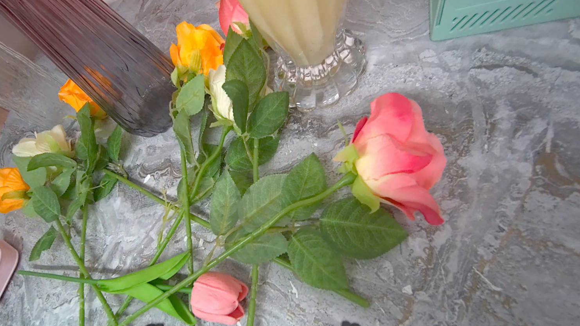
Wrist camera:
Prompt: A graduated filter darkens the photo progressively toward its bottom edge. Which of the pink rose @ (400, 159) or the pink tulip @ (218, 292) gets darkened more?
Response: The pink tulip.

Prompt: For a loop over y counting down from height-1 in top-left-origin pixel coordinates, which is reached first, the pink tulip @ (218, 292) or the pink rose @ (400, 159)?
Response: The pink tulip.

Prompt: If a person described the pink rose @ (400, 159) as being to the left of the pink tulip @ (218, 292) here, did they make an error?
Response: Yes.

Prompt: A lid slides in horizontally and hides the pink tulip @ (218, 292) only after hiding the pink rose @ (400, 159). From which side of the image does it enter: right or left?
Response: Right.

